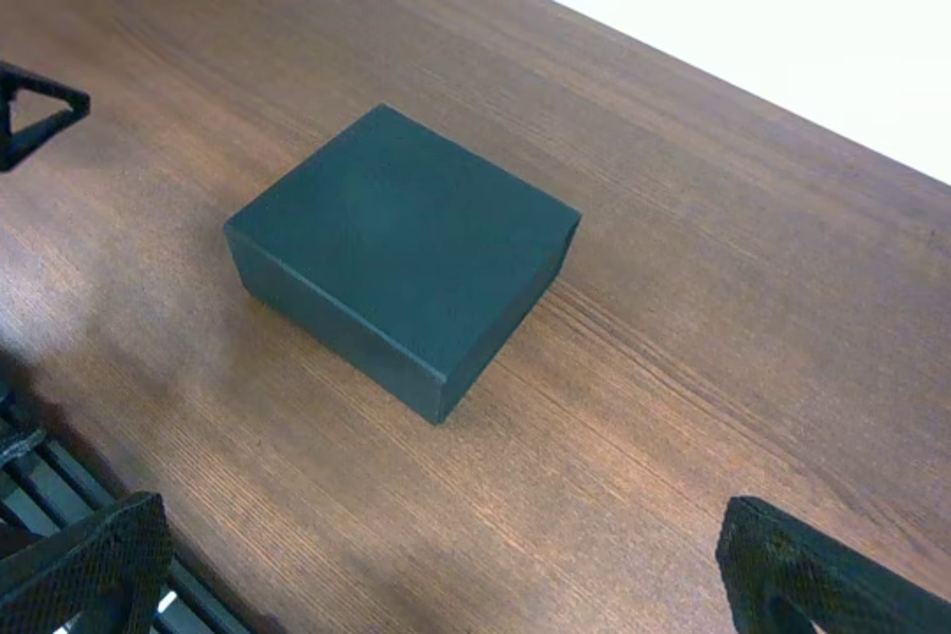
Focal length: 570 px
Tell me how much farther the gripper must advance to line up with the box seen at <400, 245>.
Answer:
32.6 centimeters
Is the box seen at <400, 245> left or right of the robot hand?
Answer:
left
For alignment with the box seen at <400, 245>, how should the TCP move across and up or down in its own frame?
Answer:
3.4 centimeters left, then 5.5 centimeters down
